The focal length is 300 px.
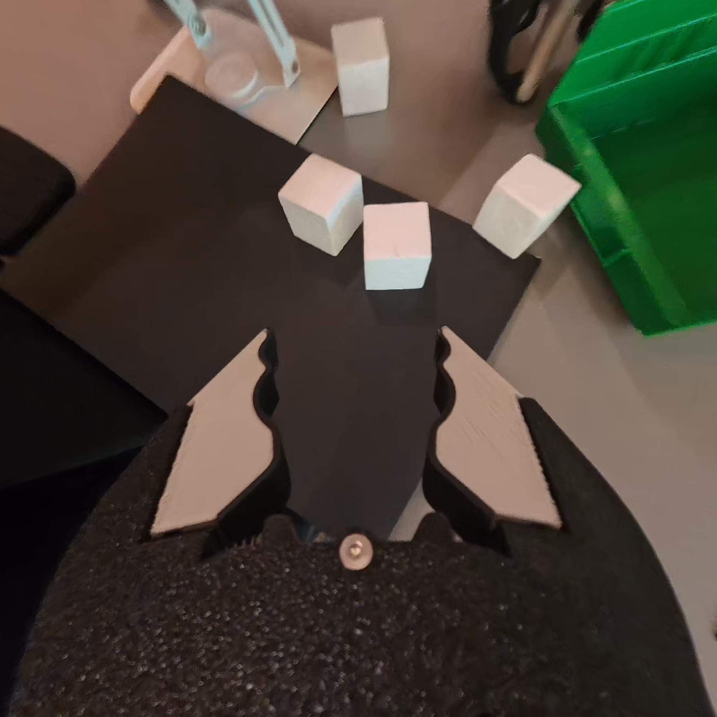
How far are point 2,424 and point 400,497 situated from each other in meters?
0.265

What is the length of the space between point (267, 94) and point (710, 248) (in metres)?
0.458

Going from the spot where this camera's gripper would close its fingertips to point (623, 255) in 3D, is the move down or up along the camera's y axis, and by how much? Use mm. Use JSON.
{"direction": "up", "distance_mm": 61}

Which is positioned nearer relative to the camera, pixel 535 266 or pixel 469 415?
pixel 469 415

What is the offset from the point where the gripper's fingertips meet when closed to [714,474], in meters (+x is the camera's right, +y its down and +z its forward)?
(0.268, 0.101, 0.073)

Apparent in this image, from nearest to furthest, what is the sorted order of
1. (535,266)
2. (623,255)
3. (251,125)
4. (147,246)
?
(623,255) → (535,266) → (147,246) → (251,125)

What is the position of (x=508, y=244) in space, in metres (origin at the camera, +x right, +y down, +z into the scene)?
(0.129, -0.098, 0.259)

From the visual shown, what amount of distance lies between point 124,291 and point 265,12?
28.3 cm

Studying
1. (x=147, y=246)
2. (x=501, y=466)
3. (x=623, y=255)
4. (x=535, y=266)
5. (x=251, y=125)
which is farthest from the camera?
(x=251, y=125)

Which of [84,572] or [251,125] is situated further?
[251,125]

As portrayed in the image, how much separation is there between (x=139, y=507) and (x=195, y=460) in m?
0.013

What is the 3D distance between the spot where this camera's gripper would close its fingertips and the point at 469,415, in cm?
8.0

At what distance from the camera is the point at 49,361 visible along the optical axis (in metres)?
0.250

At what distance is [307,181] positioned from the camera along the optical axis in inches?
9.54

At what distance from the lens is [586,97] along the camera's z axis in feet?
0.802

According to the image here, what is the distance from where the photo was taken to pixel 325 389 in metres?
0.248

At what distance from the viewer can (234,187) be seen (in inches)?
12.07

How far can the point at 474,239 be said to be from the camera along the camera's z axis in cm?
27.6

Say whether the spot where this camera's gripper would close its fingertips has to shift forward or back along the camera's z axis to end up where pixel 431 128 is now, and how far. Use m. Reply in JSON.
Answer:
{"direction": "forward", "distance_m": 0.160}

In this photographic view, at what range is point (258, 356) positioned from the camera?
0.363 ft

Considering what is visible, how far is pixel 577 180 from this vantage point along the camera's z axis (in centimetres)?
23.8

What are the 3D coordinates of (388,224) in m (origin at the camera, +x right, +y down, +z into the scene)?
(0.023, -0.101, 0.227)

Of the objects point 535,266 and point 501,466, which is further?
point 535,266

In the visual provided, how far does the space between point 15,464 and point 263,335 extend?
0.615 ft

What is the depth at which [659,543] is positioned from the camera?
22.1cm

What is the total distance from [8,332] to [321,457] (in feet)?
0.941

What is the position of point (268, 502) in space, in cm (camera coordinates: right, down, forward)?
(-2.1, 3.3, 6.9)
